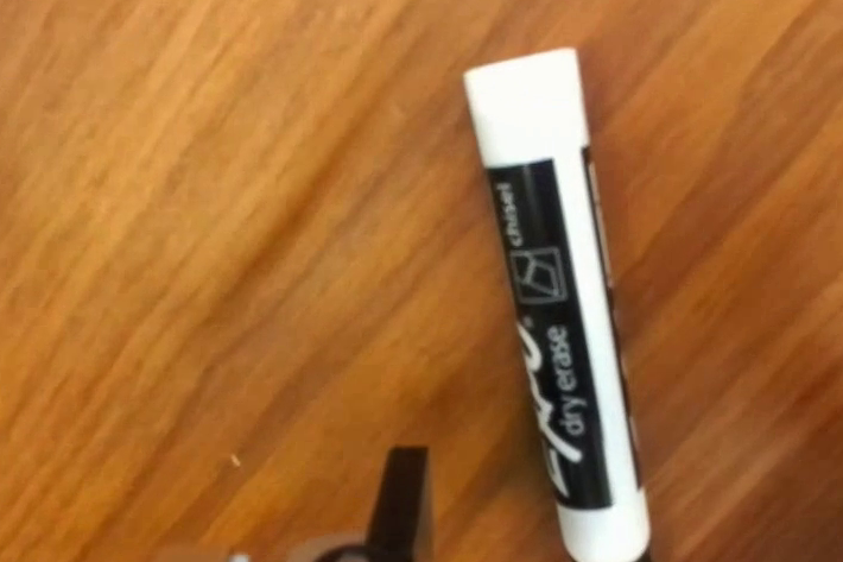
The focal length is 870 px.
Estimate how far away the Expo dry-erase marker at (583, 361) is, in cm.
15.6
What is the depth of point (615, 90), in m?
0.15
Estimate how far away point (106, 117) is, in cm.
15.5
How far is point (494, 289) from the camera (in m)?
0.16
